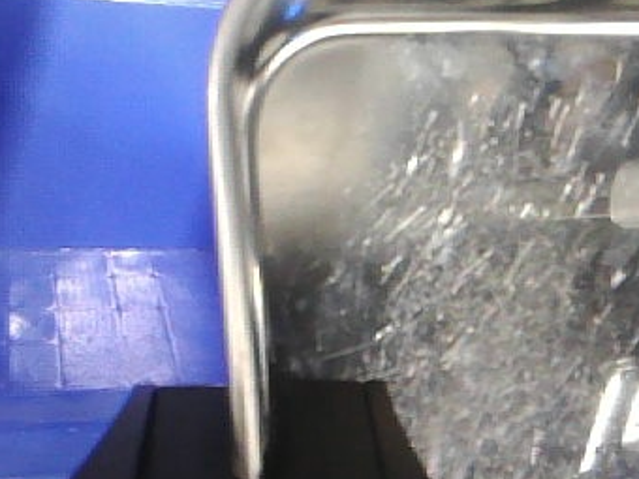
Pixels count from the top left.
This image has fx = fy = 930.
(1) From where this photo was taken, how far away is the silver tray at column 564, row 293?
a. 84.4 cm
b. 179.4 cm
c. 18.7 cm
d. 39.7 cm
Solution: c
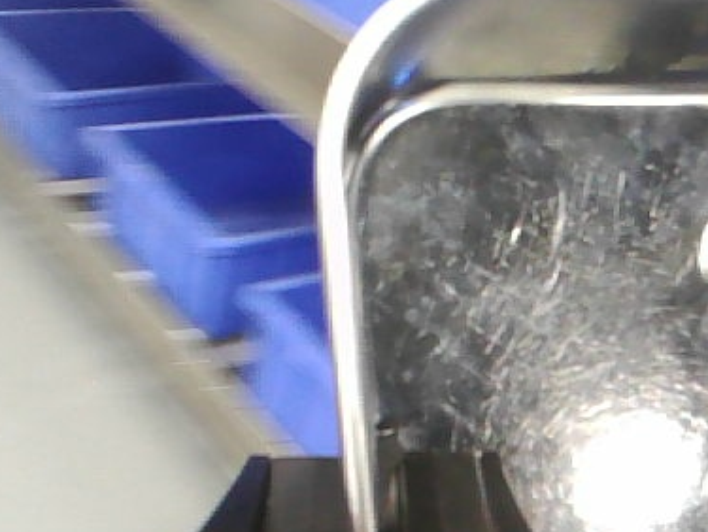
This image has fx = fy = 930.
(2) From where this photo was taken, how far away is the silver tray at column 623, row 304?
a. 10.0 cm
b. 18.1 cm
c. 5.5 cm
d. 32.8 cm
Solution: b
